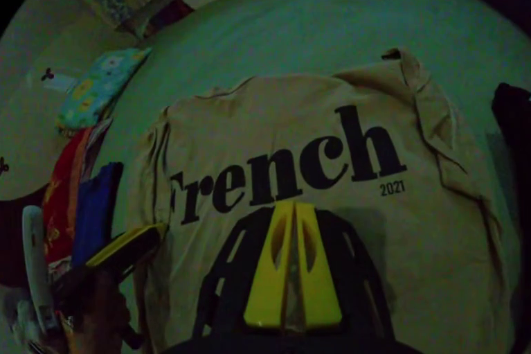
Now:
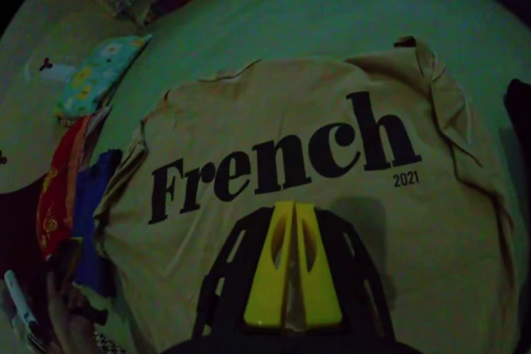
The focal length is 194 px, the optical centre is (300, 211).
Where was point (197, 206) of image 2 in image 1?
[196, 217]
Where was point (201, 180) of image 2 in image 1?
[200, 193]
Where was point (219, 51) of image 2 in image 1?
[215, 67]
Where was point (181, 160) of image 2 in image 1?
[181, 173]
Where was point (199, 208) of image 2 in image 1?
[198, 220]
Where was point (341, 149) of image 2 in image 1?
[330, 162]
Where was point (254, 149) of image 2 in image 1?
[249, 162]
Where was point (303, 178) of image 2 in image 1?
[295, 190]
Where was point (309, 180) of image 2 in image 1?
[301, 192]
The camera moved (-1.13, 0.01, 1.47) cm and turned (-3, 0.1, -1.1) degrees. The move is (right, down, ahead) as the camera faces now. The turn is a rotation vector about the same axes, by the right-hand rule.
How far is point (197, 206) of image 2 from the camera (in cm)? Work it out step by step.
In image 1: (196, 217)
Lens distortion: too large to triangulate
Depth by eye ≈ 29.6 cm
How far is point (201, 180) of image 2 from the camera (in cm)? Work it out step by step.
In image 1: (200, 193)
Lens distortion: too large to triangulate
Depth by eye ≈ 30.4 cm
